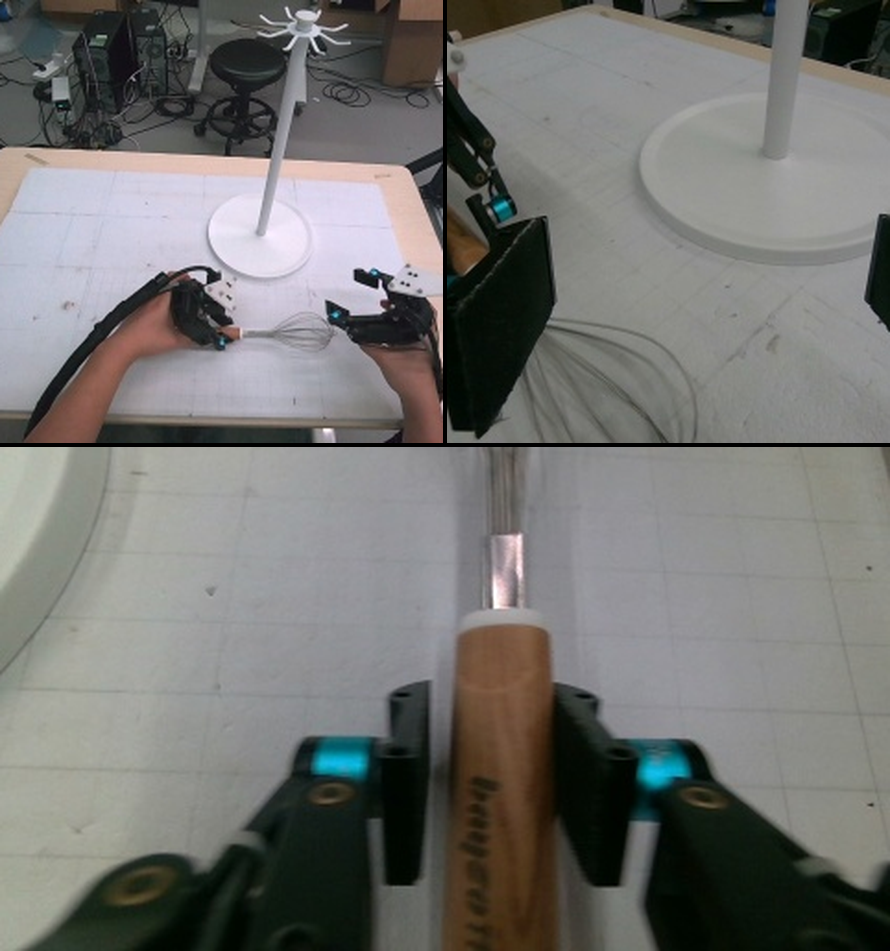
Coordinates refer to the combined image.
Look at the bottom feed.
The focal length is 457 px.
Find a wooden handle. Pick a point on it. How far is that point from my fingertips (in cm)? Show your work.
Where the fingertips would meet: pixel (483, 728), depth ≈ 11.4 cm
Wooden handle: pixel (503, 708), depth ≈ 8.2 cm
Ahead = object depth - fingertip depth = 8.2 - 11.4 = -3.2 cm
Right of the fingertips ≈ 0.1 cm
Down from the fingertips ≈ -0.6 cm
Straight-line distance = √(ahead² + right² + down²) = √((-3.2)² + 0.1² + (-0.6)²) = 3.3 cm
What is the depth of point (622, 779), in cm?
6.8
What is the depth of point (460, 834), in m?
0.080
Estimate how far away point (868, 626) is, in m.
0.126
